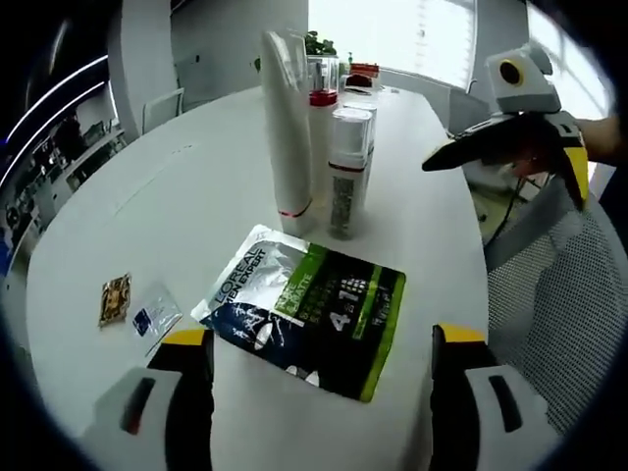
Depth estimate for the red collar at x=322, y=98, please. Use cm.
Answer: Around 15.1 cm
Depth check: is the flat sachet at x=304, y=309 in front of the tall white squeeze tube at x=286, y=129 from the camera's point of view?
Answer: No
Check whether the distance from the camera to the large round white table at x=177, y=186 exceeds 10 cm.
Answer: Yes
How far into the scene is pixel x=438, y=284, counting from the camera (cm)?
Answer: Around 17.4 cm
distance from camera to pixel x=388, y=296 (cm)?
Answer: Around 16.5 cm
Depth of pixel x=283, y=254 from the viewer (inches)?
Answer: Around 7.6 in
